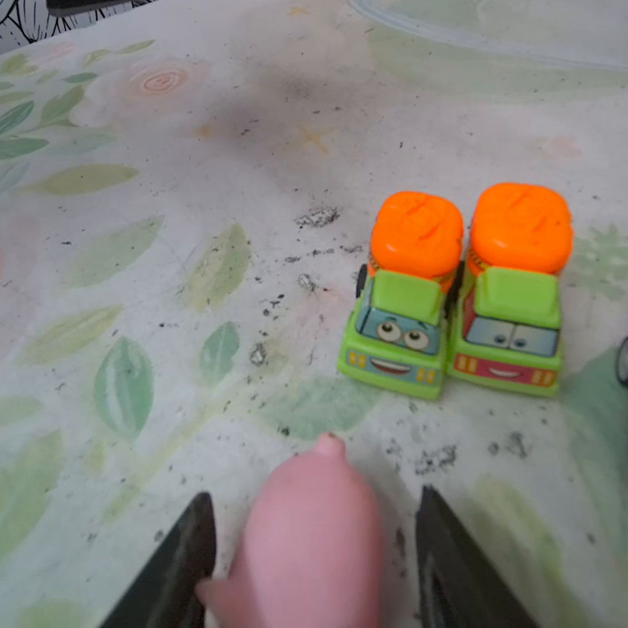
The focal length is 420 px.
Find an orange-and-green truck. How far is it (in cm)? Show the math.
Location: (504, 324)
Opposite edges: (500, 388), (527, 184)
Size in the image = √((527 - 500)² + (388 - 184)²) = 206 px
Real size ≈ 5.4 cm
Depth = focal length · real size / size in the image = 420 · 5.4 / 206 = 11.0 cm
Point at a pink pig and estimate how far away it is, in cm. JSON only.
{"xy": [304, 577], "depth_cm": 7.7}
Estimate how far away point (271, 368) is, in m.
0.14
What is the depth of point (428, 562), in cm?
8.3
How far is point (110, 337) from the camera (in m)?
0.15
